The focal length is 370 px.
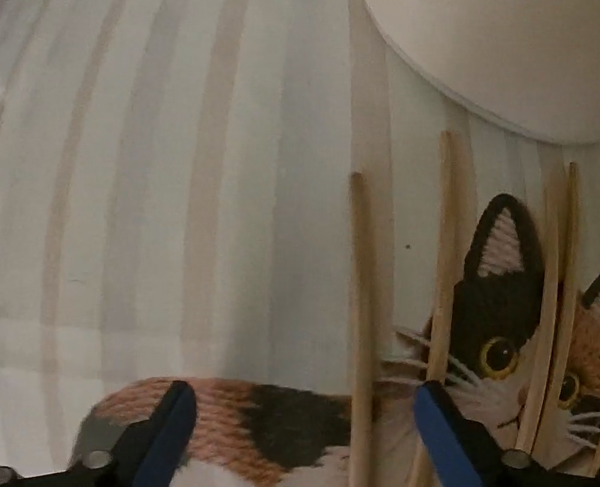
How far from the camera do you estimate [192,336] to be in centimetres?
12.9

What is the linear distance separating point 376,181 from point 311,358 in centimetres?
6.8

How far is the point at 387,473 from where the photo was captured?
0.113 metres

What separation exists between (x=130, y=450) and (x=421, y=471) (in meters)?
0.102

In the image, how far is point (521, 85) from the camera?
102mm

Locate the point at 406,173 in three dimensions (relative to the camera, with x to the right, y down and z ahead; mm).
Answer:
(39, -27, 132)

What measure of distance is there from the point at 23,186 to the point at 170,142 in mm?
89

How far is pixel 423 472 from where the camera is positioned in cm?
11.1

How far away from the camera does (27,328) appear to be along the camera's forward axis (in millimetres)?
136

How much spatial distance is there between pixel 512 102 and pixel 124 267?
0.162m

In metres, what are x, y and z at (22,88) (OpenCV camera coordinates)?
(-0.168, -0.101, 0.162)

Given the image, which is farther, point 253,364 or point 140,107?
point 140,107

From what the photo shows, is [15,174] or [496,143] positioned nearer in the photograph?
[496,143]

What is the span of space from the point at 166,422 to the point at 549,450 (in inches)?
5.75

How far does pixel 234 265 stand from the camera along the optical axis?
0.132 metres

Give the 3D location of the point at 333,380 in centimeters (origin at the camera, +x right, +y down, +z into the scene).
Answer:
(1.2, 4.8, 12.2)

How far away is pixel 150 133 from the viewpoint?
14.5 cm

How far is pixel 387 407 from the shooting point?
118 millimetres

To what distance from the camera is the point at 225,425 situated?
12.2 centimetres

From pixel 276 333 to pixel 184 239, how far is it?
50 mm
